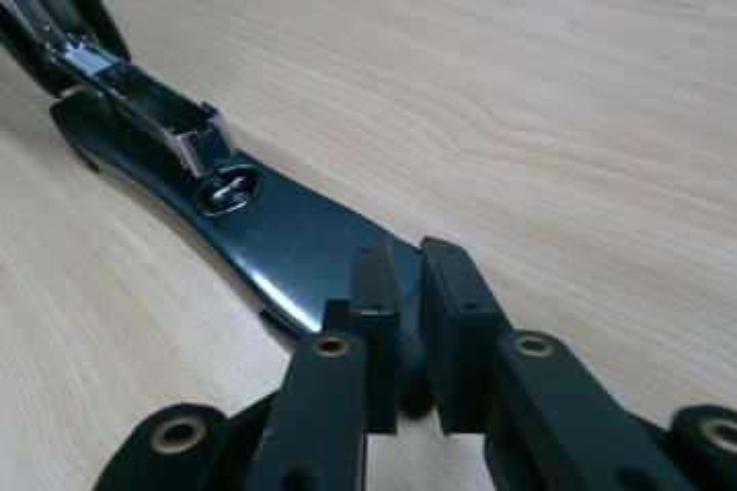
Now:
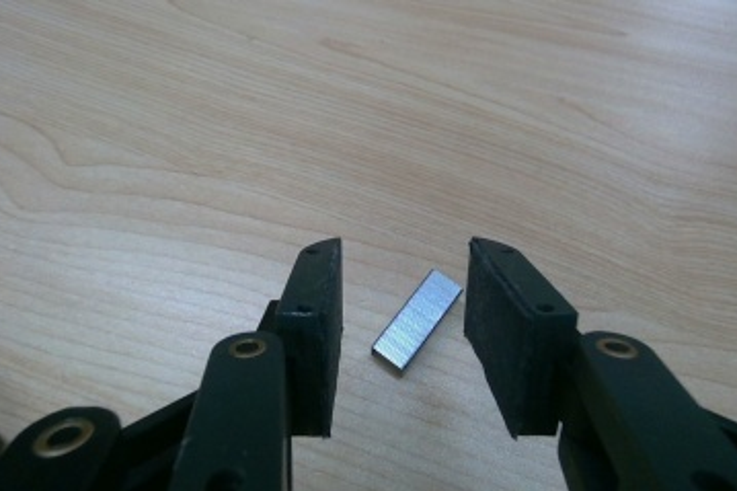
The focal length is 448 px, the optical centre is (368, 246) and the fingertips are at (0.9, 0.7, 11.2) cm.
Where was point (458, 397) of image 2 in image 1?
out of view
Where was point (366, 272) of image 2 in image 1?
out of view
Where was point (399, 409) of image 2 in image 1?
out of view
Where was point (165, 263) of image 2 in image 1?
[615, 219]
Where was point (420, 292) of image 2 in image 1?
out of view
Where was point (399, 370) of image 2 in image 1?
out of view
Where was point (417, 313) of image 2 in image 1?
out of view
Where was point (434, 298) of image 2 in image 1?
out of view
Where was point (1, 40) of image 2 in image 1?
[430, 36]
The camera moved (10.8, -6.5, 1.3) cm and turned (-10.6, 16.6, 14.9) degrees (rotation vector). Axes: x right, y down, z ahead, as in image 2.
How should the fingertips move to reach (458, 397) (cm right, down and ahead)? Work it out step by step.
Match in image 1: out of view, so can't triangulate
Estimated depth ≈ 14.4 cm
Right of the camera = (x - centre x) × depth / focal length = (458 - 368) × 14.4 / 448 = 2.9 cm
Down from the camera = (y - centre y) × depth / focal length = (397 - 246) × 14.4 / 448 = 4.9 cm
Offset = (right, down, depth) - fingertips = (2.9, 4.9, 14.4) - (0.9, 0.7, 11.2) = (2.0, 4.2, 3.2) cm
Would closing now pinch that exact spot? no
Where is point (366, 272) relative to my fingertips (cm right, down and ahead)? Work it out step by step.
Match in image 1: out of view, so can't triangulate
Estimated depth ≈ 16.4 cm
Right of the camera = (x - centre x) × depth / focal length = (366 - 368) × 16.4 / 448 = -0.1 cm
Down from the camera = (y - centre y) × depth / focal length = (272 - 246) × 16.4 / 448 = 1.0 cm
Offset = (right, down, depth) - fingertips = (-0.1, 1.0, 16.4) - (0.9, 0.7, 11.2) = (-1.0, 0.3, 5.2) cm
Would closing now pinch that exact spot? no
